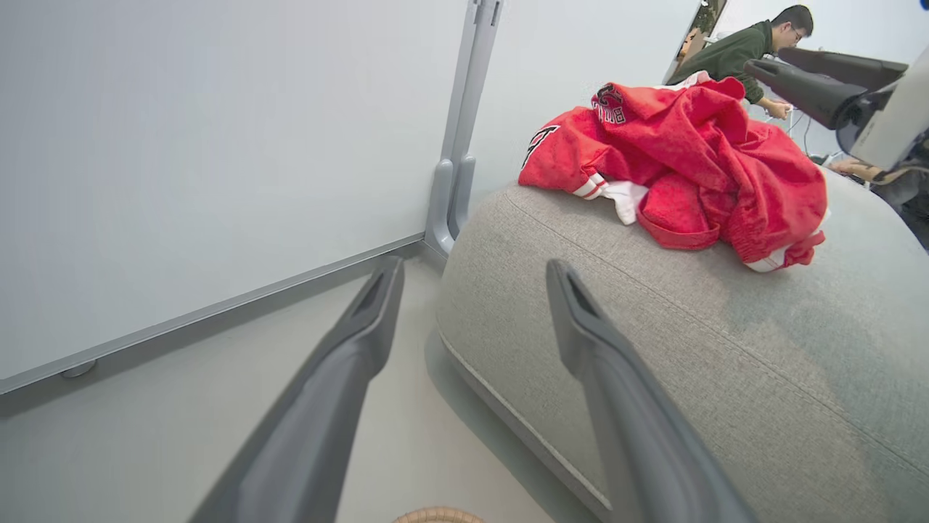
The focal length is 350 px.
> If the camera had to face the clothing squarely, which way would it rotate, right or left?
Right.
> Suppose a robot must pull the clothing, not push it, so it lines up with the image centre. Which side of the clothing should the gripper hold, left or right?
Left.
